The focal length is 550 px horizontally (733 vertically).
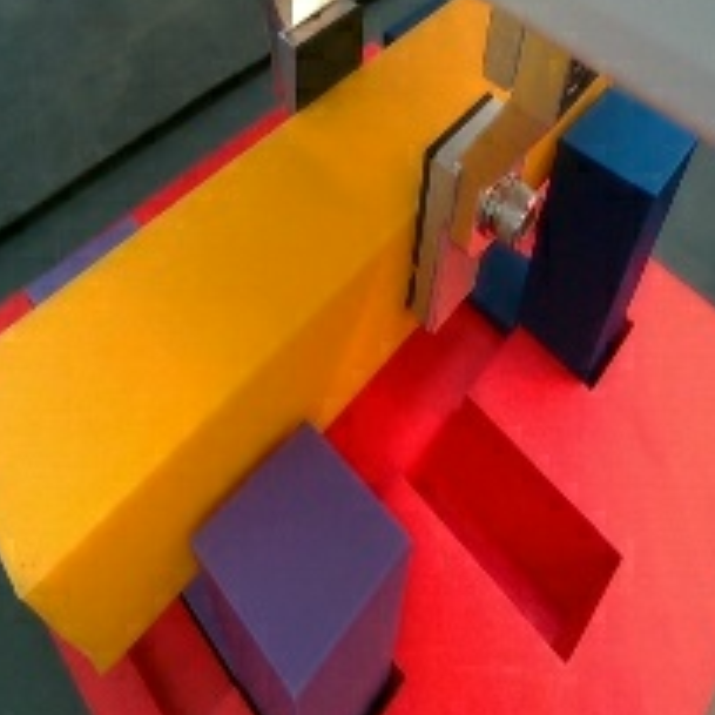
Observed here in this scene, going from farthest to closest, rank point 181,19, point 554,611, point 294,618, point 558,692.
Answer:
1. point 181,19
2. point 554,611
3. point 558,692
4. point 294,618

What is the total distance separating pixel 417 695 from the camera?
0.486ft

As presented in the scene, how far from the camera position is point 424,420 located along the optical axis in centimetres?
19.9

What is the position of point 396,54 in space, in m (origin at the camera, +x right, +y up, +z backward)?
(0.010, 0.060, -0.145)

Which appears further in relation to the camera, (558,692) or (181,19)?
(181,19)

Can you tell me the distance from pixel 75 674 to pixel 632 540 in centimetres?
16.4

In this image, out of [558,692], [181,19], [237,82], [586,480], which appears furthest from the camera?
[237,82]

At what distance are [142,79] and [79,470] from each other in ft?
0.909

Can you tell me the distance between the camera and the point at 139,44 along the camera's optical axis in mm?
310

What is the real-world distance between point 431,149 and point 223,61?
275 mm

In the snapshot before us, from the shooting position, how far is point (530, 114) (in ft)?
0.338

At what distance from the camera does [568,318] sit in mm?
190

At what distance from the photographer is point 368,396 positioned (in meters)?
0.202

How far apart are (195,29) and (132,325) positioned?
279 mm

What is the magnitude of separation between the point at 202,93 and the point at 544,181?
236 millimetres

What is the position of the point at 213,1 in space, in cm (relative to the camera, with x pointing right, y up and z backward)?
(-8.9, 16.5, -33.4)

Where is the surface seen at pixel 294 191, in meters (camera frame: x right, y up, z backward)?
(-0.014, 0.027, -0.118)

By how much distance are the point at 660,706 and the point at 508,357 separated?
0.298ft

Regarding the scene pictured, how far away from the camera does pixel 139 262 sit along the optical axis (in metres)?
0.105

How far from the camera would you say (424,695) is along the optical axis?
14.8 cm

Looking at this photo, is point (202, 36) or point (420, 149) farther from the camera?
point (202, 36)

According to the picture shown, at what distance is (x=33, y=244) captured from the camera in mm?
280

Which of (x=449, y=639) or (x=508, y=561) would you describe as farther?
(x=508, y=561)
